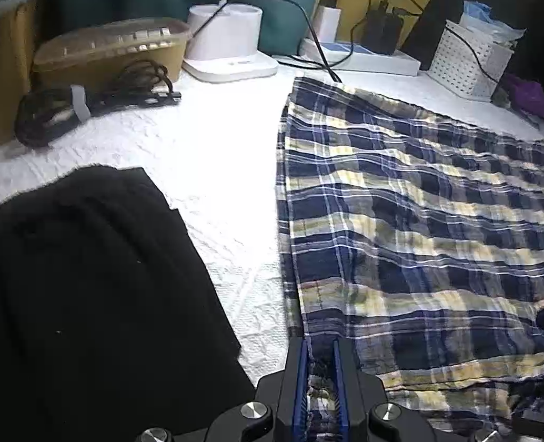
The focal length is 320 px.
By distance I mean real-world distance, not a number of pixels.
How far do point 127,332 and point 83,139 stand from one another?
0.180 meters

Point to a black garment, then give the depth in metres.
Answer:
(60, 287), 0.121 metres

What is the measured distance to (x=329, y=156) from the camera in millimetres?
222

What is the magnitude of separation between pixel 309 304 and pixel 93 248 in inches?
4.12

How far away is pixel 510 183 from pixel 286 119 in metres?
0.210

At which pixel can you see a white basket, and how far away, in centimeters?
(467, 60), 39.1 centimeters

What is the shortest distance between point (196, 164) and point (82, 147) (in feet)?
0.322

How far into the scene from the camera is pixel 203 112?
0.865 ft

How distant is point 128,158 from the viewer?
21.0 centimetres

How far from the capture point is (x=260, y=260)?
16.4 cm

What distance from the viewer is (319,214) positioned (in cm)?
17.7

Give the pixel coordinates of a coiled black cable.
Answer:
(91, 103)

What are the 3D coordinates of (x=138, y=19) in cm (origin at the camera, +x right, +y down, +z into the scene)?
(-16.3, -23.8, 30.3)

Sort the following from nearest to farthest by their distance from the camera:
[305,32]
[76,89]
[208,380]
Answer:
[208,380] < [76,89] < [305,32]

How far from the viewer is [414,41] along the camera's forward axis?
44.9 cm

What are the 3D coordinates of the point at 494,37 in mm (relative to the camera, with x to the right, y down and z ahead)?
(310, -295, 344)

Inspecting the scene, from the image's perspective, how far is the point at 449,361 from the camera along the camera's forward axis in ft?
0.408

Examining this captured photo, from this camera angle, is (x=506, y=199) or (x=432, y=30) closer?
(x=506, y=199)

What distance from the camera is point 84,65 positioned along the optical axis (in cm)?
23.0

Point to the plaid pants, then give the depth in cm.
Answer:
(433,213), 19.9 cm

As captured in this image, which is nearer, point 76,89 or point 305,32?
point 76,89
